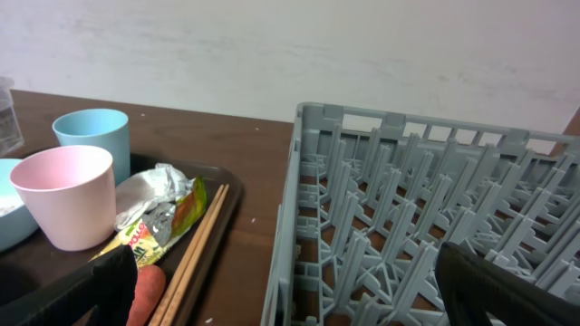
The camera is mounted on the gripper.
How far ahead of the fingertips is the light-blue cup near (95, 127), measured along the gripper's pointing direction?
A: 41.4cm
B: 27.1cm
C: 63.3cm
B
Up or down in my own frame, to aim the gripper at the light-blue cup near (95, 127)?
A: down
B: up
A
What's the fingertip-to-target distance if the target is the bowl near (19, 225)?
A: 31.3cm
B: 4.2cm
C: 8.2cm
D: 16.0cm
A
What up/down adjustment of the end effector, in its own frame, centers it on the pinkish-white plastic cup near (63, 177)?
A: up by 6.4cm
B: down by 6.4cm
B
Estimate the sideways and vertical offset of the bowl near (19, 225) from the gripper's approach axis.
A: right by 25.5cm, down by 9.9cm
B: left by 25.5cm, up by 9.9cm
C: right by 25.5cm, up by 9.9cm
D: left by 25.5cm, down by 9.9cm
D
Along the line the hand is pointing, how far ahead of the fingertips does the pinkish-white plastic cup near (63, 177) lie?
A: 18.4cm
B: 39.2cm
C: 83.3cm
A
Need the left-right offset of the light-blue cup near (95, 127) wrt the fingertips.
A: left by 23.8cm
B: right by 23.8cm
A
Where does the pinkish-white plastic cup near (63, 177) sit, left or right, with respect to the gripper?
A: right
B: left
B
